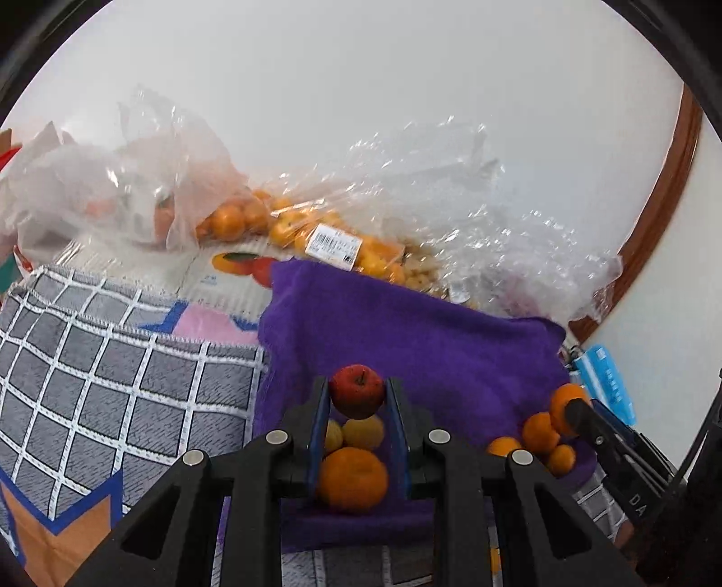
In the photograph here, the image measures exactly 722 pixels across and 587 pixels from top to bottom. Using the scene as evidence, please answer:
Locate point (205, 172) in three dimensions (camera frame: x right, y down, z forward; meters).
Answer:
(-0.130, -0.121, 0.191)

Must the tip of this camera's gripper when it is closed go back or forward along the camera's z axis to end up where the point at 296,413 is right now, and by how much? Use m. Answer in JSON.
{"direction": "back", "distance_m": 0.041}

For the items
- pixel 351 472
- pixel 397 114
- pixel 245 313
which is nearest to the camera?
pixel 351 472

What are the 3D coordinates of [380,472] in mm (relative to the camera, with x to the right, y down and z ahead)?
(13, 87, 133)

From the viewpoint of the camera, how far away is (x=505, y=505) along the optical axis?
55 millimetres

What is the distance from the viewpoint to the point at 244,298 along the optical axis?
9.00 inches

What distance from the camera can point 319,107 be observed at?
0.270m

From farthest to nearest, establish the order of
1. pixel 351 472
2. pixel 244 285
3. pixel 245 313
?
pixel 244 285, pixel 245 313, pixel 351 472

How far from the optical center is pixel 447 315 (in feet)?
0.924

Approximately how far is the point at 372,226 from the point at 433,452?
0.895 feet

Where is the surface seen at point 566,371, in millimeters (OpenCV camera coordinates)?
(269, 74, 272)

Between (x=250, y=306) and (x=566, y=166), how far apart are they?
51.0 cm

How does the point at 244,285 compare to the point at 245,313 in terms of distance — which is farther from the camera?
the point at 244,285

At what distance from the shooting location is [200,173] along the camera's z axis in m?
0.185

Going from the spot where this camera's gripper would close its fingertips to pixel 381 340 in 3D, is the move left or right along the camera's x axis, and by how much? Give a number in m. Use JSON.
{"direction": "right", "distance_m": 0.023}

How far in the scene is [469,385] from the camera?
24.8 cm

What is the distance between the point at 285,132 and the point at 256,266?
182mm

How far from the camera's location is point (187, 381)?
15.7 centimetres

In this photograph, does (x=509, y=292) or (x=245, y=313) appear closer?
(x=245, y=313)

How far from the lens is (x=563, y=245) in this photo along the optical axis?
0.791 ft

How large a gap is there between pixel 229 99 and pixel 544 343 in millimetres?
517

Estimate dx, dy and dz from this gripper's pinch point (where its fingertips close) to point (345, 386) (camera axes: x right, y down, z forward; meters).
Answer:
(-0.004, -0.005, -0.021)

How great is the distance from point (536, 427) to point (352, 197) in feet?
0.995

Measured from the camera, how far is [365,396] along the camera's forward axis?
0.108 meters

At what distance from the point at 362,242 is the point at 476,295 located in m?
0.156

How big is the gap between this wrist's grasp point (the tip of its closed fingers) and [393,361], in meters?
0.111
